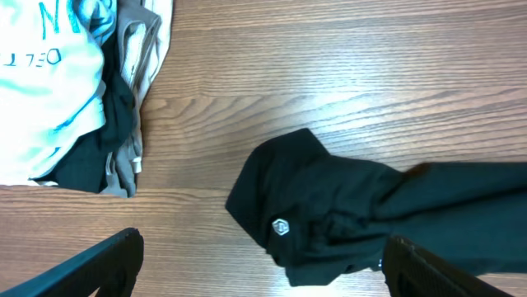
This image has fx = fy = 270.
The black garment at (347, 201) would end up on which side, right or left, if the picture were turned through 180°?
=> left
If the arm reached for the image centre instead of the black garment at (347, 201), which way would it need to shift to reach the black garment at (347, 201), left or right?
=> right
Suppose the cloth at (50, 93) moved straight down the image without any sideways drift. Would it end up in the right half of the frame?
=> no
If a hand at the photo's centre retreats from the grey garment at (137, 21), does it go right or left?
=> right
